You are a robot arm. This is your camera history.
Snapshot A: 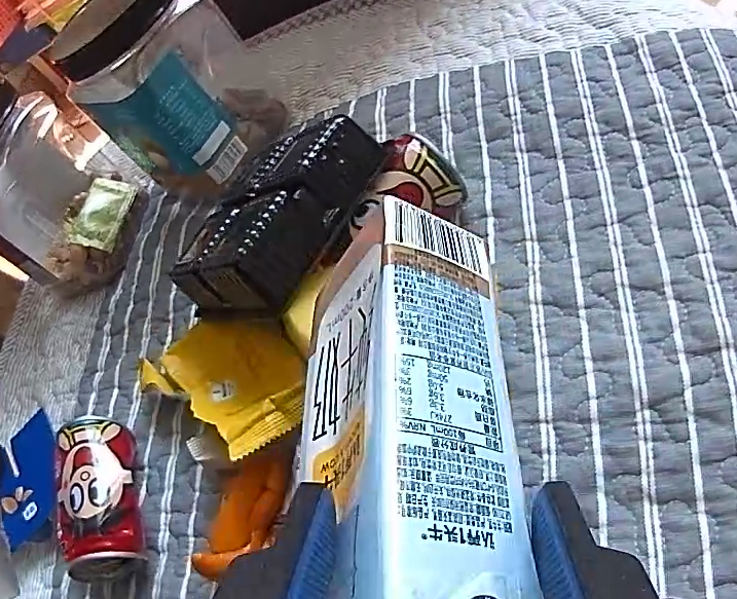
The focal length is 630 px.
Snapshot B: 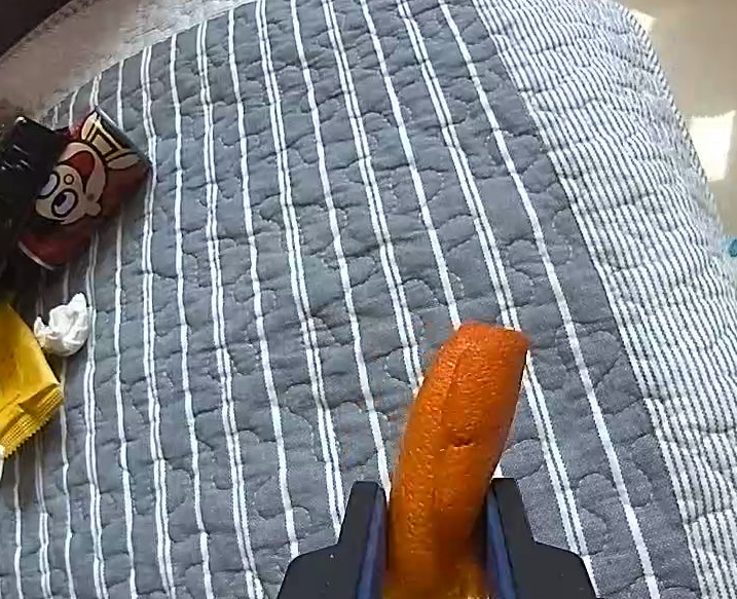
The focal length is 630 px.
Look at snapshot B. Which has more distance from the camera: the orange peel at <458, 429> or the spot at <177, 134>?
The spot at <177, 134> is more distant.
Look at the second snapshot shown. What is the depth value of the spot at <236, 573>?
It's roughly 0.242 m from the lens.
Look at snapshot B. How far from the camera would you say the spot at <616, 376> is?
Depth: 0.223 m.
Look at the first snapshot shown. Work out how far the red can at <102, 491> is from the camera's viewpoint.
It's about 0.308 m away.
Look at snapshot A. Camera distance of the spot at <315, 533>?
Somewhere near 0.102 m.
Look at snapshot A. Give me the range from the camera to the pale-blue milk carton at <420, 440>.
Somewhere near 0.115 m.
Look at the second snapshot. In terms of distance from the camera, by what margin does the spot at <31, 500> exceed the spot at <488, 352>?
Roughly 0.185 m.
